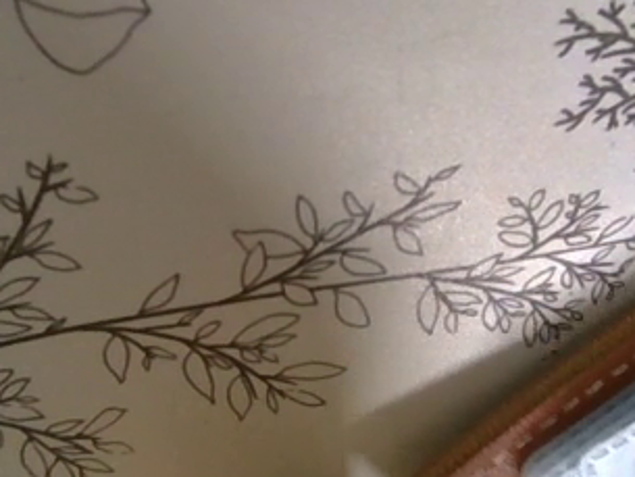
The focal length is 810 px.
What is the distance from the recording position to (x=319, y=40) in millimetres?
62

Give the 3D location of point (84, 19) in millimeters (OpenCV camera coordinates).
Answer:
(-16, -15, 57)

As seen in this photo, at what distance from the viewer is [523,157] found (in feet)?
0.239

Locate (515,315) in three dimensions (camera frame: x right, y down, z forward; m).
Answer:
(0.020, 0.008, 0.082)

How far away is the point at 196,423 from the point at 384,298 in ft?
0.072

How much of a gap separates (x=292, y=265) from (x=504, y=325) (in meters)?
0.024

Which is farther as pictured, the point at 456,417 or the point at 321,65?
the point at 456,417

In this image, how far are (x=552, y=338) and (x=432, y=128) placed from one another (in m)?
0.030

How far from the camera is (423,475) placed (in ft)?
0.291

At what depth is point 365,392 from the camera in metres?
0.082

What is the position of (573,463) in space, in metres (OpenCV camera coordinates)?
(0.025, 0.022, 0.081)

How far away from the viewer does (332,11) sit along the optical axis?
0.061m

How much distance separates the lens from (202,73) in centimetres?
6.1

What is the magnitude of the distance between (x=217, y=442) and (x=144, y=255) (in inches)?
0.91

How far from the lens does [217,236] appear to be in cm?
6.8

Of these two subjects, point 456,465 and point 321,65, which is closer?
point 321,65

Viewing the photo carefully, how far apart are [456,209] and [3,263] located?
0.039m

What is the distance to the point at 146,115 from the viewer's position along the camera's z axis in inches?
2.43

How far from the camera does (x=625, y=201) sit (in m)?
0.078
